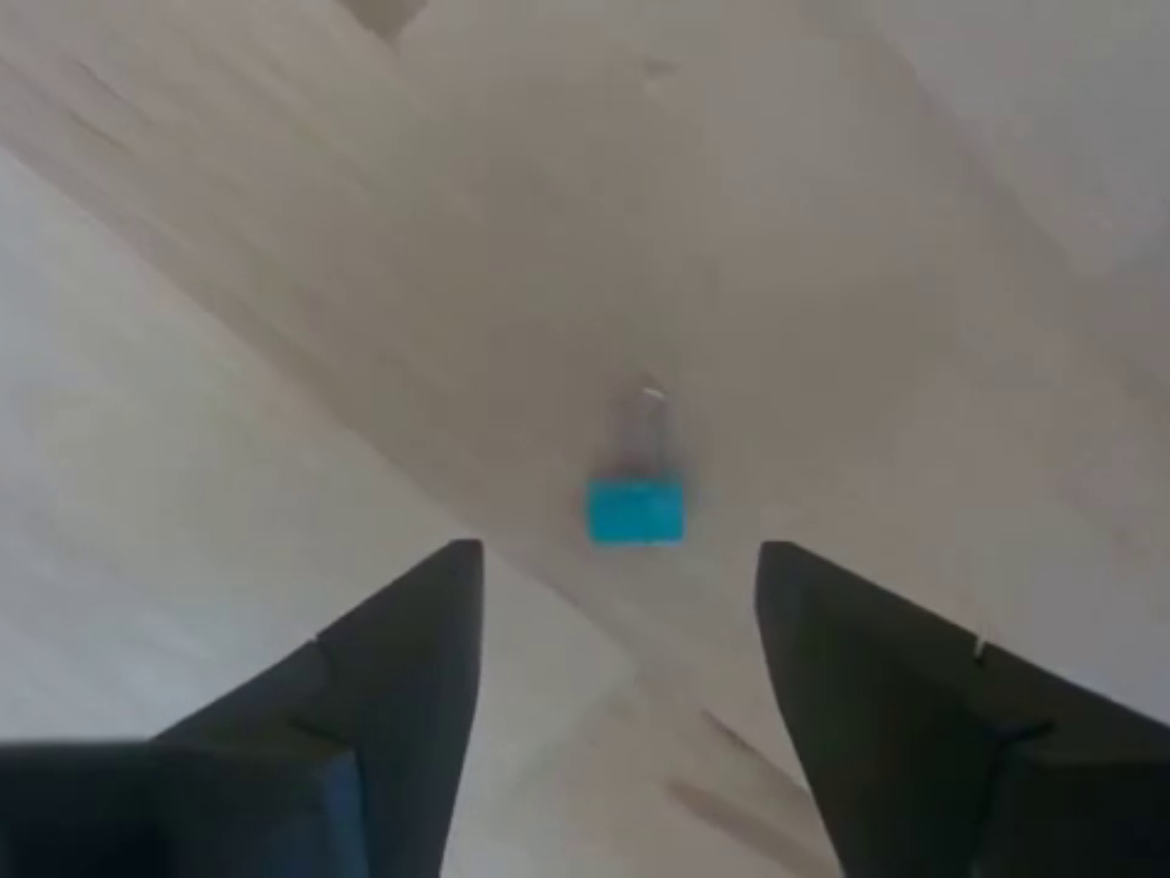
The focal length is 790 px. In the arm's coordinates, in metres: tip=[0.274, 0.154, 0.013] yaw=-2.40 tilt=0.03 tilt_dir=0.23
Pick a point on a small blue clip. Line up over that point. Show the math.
Small blue clip: at (634, 510)
Going straight down, the gripper lands at: (635, 523)
Error right in the picture ≈ 0.001 m
Error up in the picture ≈ 0.002 m
Picture right, in the arm's axes = (cos(yaw), sin(yaw)) = (cos(-2.40), sin(-2.40)) = (-0.737, -0.675)
Picture up, in the arm's axes = (-sin(yaw), cos(yaw)) = (0.675, -0.737)
Move = error right * picture right + error up * picture up = 0.001 * (-0.737, -0.675) + 0.002 * (0.675, -0.737) = (0.001, -0.002) m
Target = tip + move = (0.274, 0.154) + (0.001, -0.002) = (0.275, 0.152) m
Distance to move = sqrt(0.001^2 + (-0.002)^2) = 0.002 m
Lined up before moving (within 0.02 m)? 0.002 < 0.02, so yes
